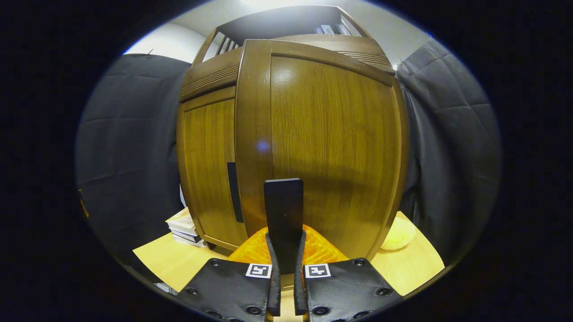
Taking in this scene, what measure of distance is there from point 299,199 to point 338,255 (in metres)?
0.058

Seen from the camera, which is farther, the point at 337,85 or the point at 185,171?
the point at 185,171

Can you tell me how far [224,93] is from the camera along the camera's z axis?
26.3 centimetres

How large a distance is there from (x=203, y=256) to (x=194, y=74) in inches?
28.34

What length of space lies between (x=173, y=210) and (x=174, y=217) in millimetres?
410

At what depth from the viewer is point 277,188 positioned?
0.108 metres

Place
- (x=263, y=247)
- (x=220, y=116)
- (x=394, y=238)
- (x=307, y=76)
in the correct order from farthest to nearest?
(x=394, y=238) > (x=220, y=116) > (x=307, y=76) > (x=263, y=247)

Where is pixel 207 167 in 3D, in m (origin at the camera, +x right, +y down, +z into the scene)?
(-0.195, 0.009, 0.309)

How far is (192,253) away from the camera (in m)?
0.376

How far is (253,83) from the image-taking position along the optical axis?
13.3cm

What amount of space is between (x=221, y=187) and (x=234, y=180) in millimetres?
74

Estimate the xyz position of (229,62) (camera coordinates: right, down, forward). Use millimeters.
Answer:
(-143, -284, 246)

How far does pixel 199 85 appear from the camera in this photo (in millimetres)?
270

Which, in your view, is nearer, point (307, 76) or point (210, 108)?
point (307, 76)

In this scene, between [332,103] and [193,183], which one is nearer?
[332,103]

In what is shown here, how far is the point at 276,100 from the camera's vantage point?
0.147 m

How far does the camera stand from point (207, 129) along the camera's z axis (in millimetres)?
289

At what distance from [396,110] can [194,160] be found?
0.446m

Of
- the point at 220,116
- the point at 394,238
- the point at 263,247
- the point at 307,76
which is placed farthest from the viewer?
the point at 394,238

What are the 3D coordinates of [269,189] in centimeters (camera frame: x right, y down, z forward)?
(-1.4, 2.2, 10.8)

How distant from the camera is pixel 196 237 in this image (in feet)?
1.371

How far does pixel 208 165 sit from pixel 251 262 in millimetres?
297

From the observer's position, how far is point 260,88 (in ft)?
0.450
